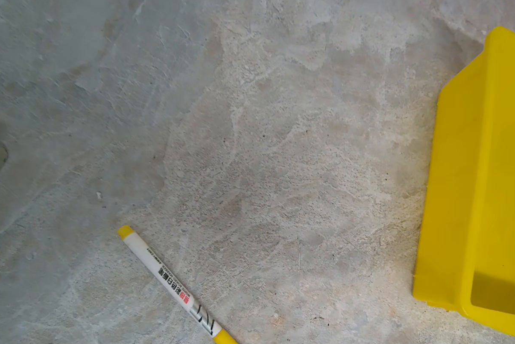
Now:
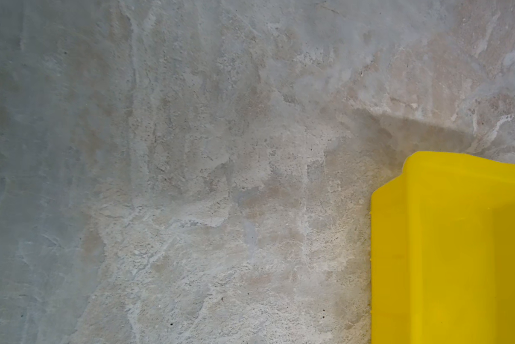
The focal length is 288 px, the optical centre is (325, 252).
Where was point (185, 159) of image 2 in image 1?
[296, 8]
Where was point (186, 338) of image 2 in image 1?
[273, 152]
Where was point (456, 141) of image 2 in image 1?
out of view
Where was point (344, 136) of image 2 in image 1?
[423, 36]
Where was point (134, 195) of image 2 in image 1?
[252, 21]
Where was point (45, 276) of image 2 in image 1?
[175, 58]
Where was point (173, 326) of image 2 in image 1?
[265, 138]
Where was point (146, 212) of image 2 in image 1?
[259, 37]
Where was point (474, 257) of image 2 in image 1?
out of view
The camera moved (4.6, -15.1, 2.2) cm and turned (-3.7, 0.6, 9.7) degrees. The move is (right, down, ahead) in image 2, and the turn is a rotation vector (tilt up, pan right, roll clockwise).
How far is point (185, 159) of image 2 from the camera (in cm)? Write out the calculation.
In image 1: (296, 8)
Lens distortion: small, but non-square pixels can throw off triangulation
Depth ≈ 23.1 cm
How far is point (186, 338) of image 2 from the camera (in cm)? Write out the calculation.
In image 1: (273, 152)
Lens distortion: small, but non-square pixels can throw off triangulation
Depth ≈ 22.5 cm
